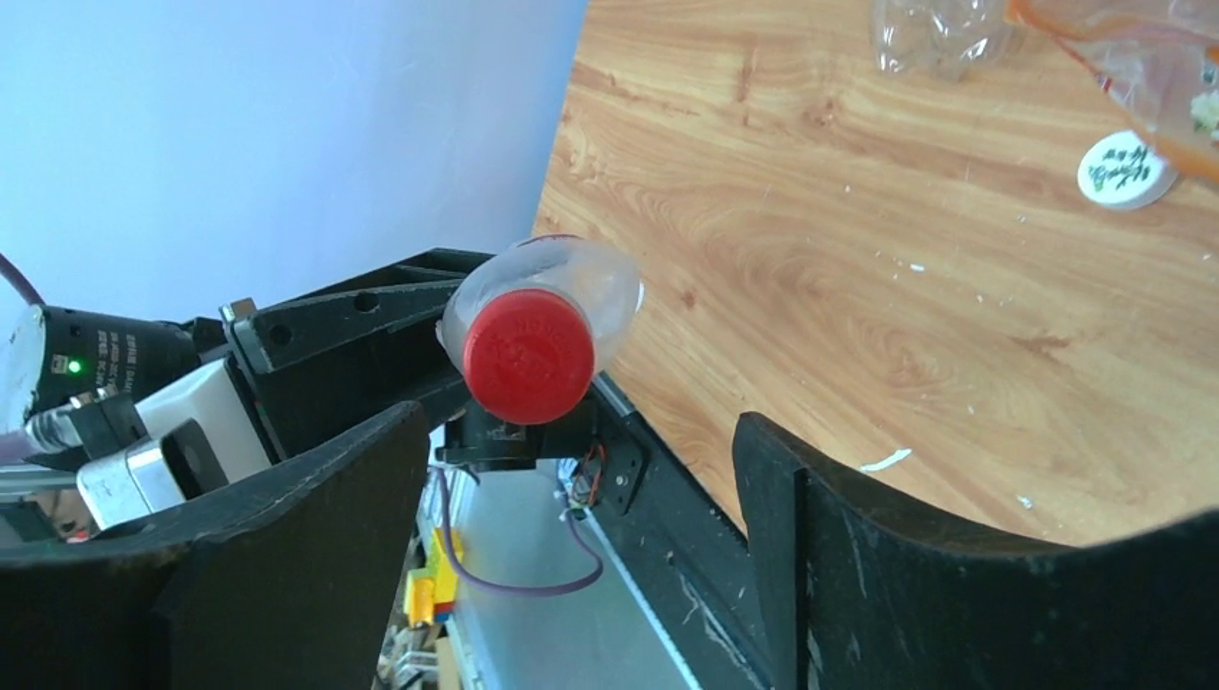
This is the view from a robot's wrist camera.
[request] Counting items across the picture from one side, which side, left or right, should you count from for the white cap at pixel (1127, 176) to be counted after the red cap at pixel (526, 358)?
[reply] Left.
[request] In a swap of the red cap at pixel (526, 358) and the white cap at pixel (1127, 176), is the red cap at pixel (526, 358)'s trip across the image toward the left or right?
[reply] Right.
